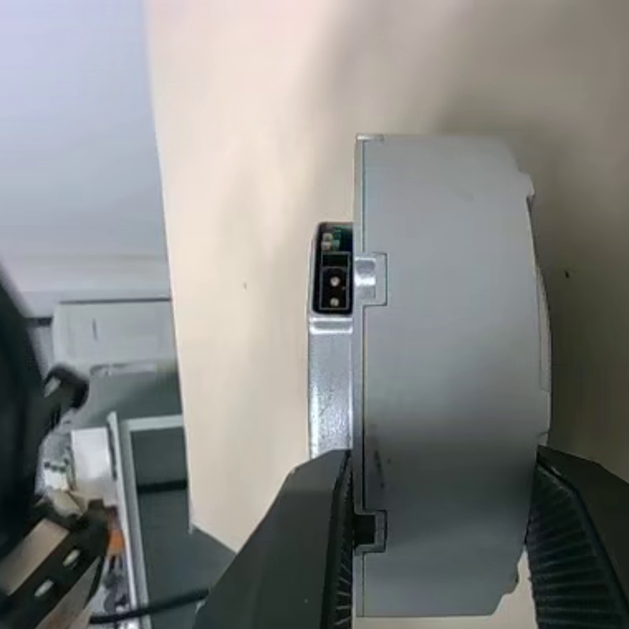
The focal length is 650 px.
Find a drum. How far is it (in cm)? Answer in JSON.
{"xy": [442, 331], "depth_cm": 8.7}
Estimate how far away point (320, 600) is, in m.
0.064
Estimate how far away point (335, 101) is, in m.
0.232
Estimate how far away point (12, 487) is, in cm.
12.1
